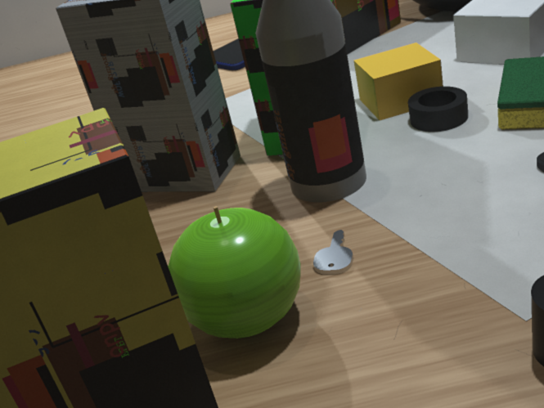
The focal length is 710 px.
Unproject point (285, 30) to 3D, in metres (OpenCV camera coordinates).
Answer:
(0.009, -0.115, 0.472)

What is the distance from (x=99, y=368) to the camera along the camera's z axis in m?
0.316

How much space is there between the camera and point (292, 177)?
542mm

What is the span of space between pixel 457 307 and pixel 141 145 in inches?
11.71

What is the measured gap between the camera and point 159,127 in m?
0.568

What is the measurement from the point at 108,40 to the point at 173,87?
0.195 ft

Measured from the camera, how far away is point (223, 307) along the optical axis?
38.6 centimetres

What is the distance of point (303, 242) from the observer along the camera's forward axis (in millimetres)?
498

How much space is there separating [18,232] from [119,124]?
31.5 centimetres

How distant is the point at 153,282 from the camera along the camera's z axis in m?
0.307

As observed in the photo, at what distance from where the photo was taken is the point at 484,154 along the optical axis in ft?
1.793

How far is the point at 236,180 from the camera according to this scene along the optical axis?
0.597 meters

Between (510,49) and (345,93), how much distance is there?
247 millimetres

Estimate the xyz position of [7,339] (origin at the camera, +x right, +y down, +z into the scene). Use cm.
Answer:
(-10.9, 5.6, 29.4)

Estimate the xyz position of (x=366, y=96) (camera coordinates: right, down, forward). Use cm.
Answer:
(8.7, -9.9, 65.2)

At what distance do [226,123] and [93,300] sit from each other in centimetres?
32.6

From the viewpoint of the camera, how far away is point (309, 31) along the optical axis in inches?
18.53
